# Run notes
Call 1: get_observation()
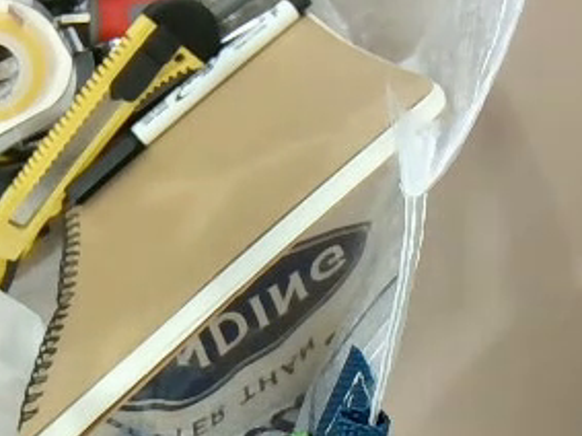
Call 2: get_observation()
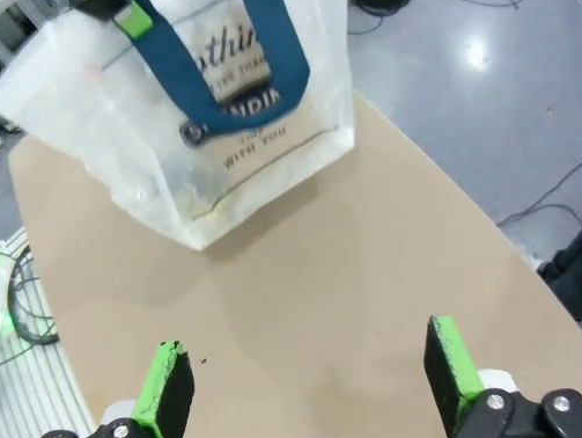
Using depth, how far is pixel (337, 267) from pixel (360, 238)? 5.1 cm
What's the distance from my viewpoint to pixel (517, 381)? 42.8 cm
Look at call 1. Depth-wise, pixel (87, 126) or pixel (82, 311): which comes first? pixel (82, 311)
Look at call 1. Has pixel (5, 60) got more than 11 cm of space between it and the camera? yes
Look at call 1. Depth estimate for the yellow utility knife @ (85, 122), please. 21.8 cm
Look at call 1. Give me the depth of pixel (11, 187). 22.0 cm
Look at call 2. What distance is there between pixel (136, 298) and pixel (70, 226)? 22.5 cm
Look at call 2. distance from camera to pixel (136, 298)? 59.7 cm
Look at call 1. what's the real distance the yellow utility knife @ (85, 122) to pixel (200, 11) 4.7 cm
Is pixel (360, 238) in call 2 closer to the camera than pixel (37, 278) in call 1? no
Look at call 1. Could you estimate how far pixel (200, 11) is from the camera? 21.3 cm
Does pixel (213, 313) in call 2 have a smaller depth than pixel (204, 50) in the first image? no
